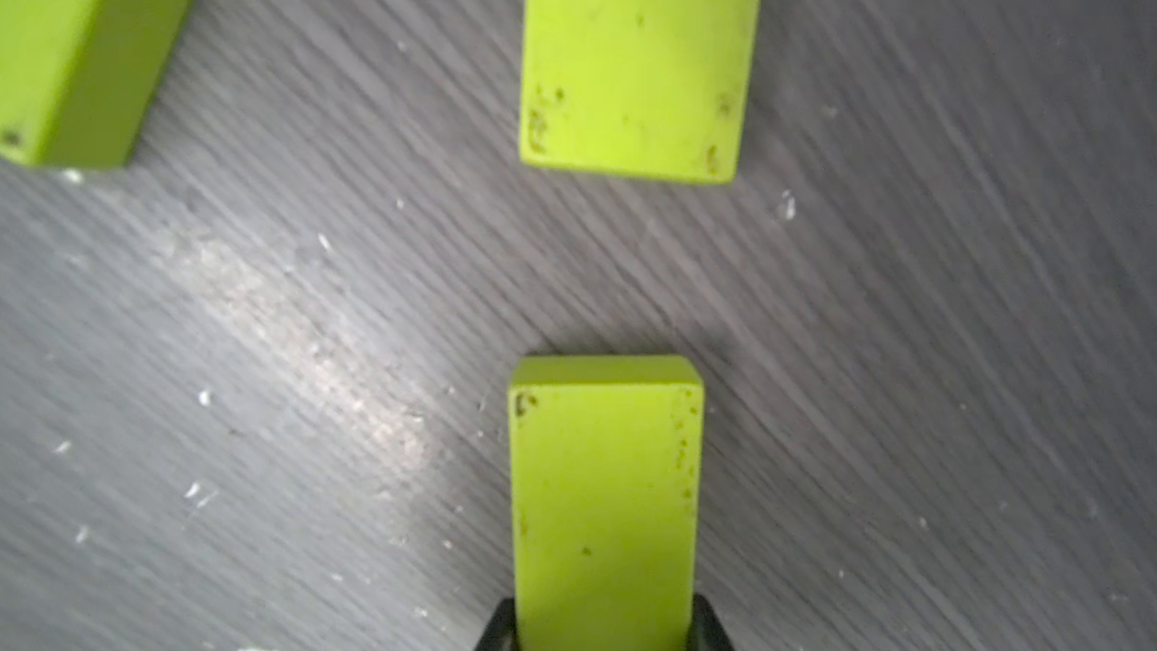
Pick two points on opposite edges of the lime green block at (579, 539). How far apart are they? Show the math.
True size ≈ 2.8 cm
Edges: (514, 541), (694, 538)
Size in the image = √((694 − 514)² + (541 − 538)²) = 180 px
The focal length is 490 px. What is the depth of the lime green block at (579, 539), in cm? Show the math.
Distance = focal length × true size / size in the image = 490 × 2.8 / 180 = 7.6 cm
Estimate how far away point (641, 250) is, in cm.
8.3
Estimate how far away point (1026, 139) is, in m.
0.08
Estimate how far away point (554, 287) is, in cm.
8.3
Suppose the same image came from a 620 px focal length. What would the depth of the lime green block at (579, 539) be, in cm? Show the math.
Distance = focal length × true size / size in the image = 620 × 2.8 / 180 = 9.6 cm
